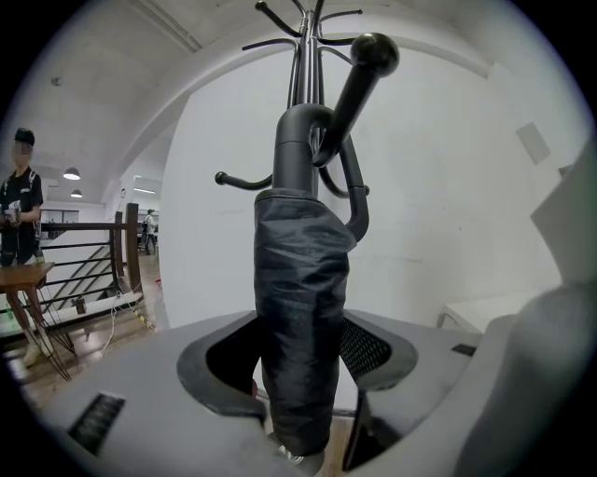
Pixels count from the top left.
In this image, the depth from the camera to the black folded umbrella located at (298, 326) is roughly 3 in.
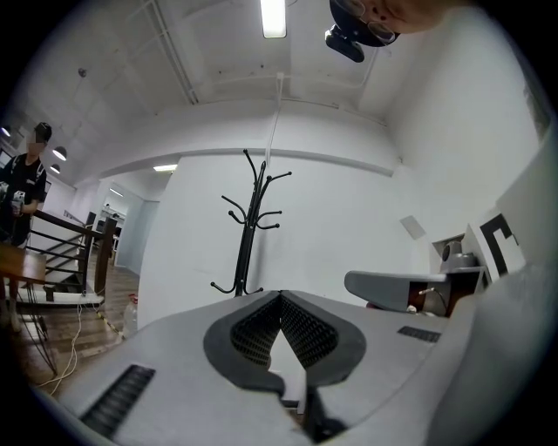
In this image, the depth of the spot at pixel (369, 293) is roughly 4 in.
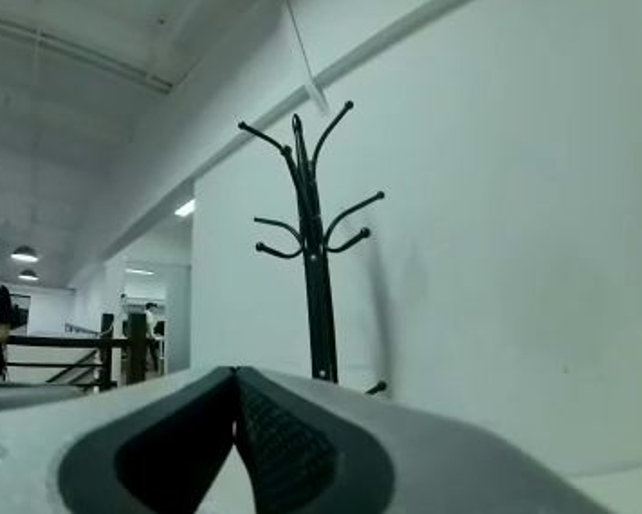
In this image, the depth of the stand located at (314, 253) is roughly 25 in.
